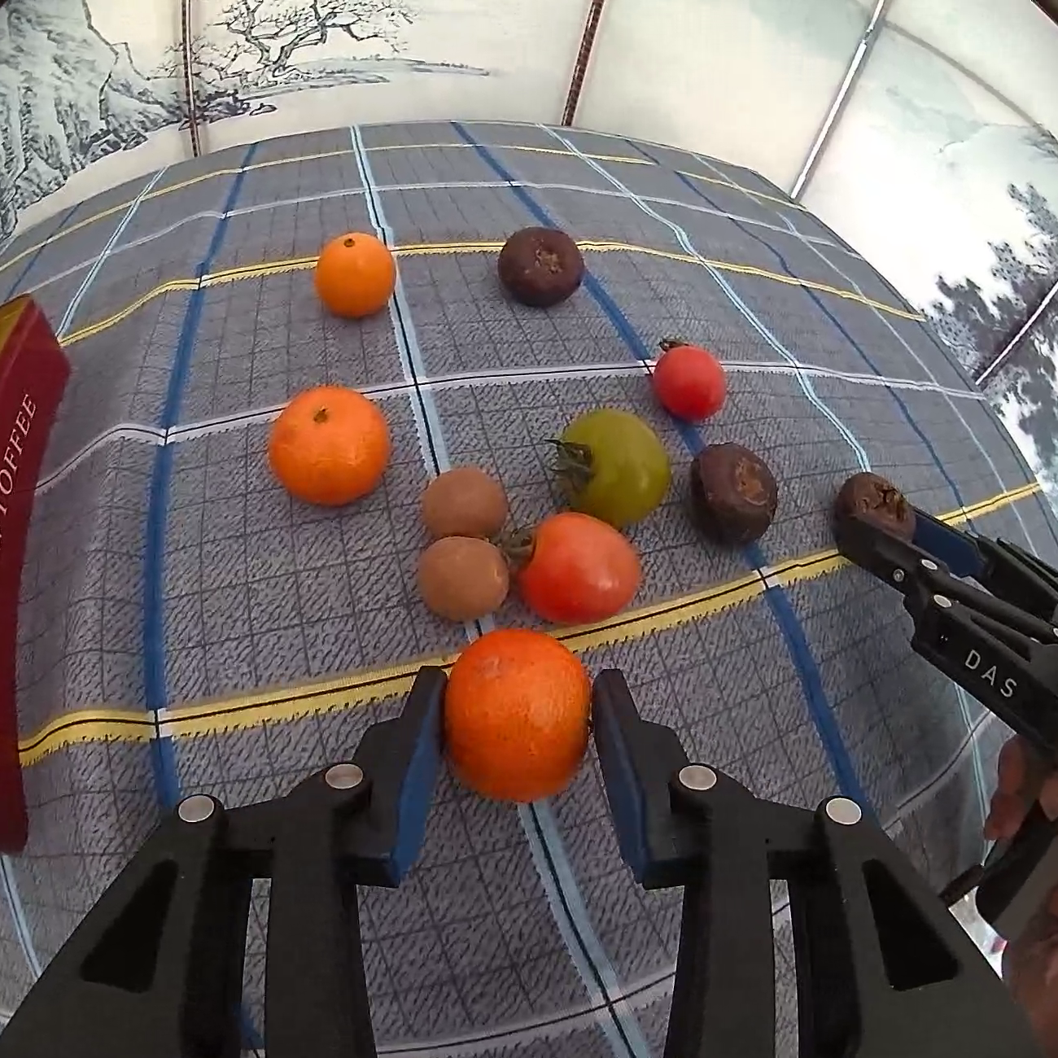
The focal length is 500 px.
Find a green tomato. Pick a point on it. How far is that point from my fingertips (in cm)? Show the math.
Where the fingertips would meet: pixel (517, 681), depth ≈ 13.1 cm
Green tomato: pixel (613, 465), depth ≈ 14.4 cm
Forward = object depth − fingertip depth = 14.4 − 13.1 = 1.3 cm
Right of the fingertips ≈ 2.8 cm
Down from the fingertips ≈ -6.0 cm
Total distance = √(forward² + right² + down²) = √(1.3² + 2.8² + (-6.0)²) = 6.7 cm
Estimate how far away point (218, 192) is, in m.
0.261
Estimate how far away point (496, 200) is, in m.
0.280
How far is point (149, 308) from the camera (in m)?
0.186
